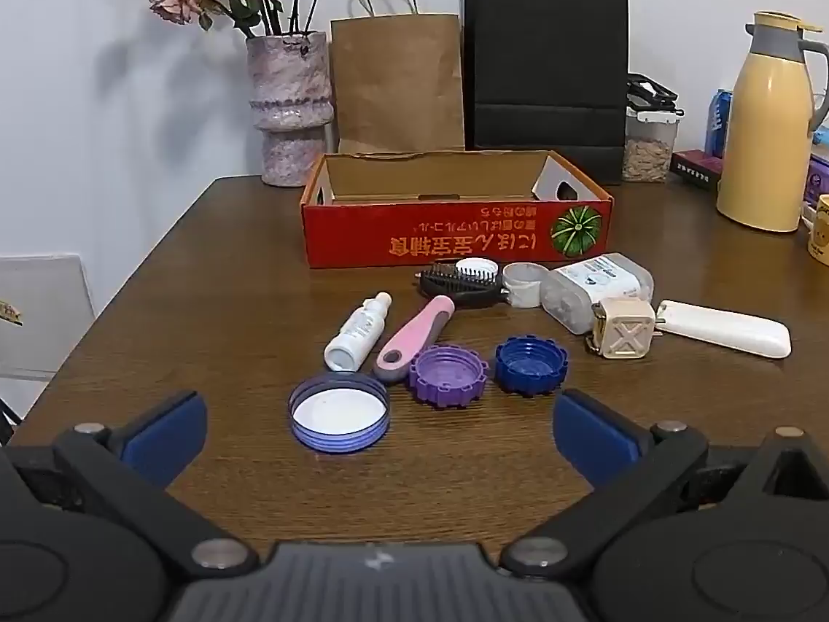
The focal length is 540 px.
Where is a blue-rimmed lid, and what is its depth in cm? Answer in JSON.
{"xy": [339, 413], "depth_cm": 35.2}
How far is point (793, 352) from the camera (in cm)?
38.0
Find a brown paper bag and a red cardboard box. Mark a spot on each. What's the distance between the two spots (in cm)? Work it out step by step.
Brown paper bag: at (396, 81), depth ≈ 82.3 cm
Red cardboard box: at (458, 230), depth ≈ 54.9 cm
Gap in the image plane ≈ 25.7 cm
Depth gap = 82.3 - 54.9 = 27.4 cm
Distance = √(gap in the image plane² + depth gap²) = √(25.7² + 27.4²) = 37.6 cm
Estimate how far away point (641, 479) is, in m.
0.07
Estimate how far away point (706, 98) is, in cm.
88.5
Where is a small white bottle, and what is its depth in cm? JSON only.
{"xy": [359, 330], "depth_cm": 40.4}
